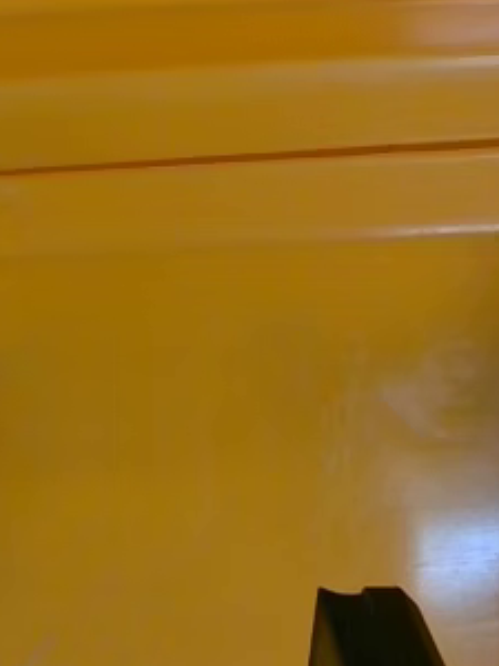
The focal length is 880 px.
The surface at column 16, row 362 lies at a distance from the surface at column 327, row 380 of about 79 millimetres.
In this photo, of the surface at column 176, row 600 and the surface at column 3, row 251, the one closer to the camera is the surface at column 3, row 251.
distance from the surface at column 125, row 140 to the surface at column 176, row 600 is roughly 156 millimetres
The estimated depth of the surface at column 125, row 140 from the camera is 137 millimetres.
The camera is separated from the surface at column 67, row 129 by 135 millimetres.
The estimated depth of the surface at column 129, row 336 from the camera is 220 millimetres.
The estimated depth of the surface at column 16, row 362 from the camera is 218 millimetres.
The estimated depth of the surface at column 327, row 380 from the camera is 234 millimetres.
